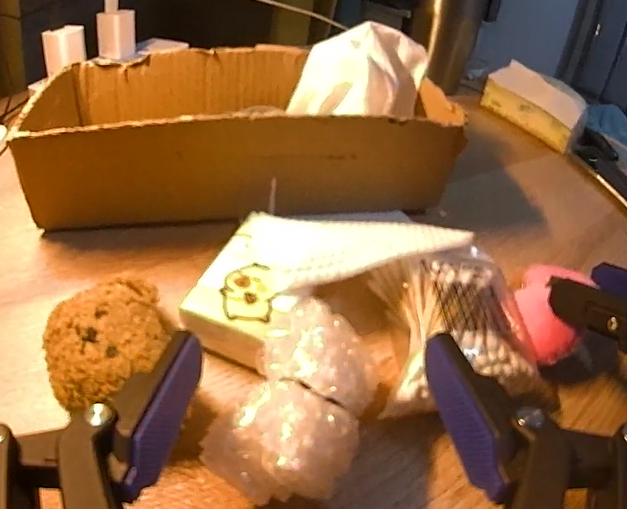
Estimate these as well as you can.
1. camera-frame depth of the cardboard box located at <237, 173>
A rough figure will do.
20 cm.
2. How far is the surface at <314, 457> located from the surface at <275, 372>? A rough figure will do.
3 cm.
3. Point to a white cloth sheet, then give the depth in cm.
<364, 243>, 18 cm
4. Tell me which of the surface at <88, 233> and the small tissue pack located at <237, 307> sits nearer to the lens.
The small tissue pack located at <237, 307>.
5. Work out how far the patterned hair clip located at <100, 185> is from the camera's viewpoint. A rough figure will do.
Patterned hair clip not found.
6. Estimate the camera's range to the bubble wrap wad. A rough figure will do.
11 cm.
